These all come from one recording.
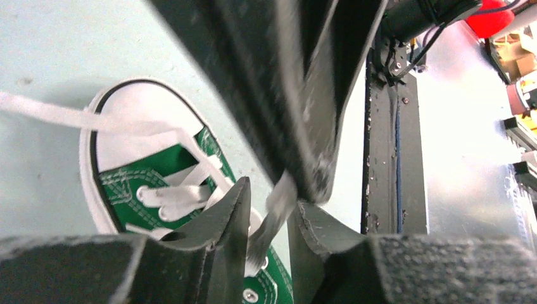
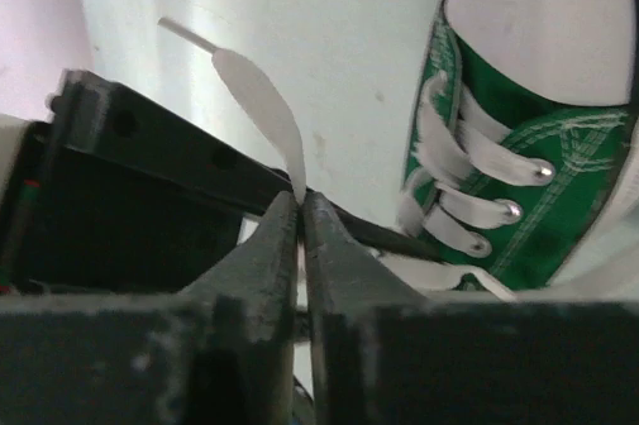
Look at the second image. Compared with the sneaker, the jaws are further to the left in the image.
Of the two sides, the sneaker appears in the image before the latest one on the left.
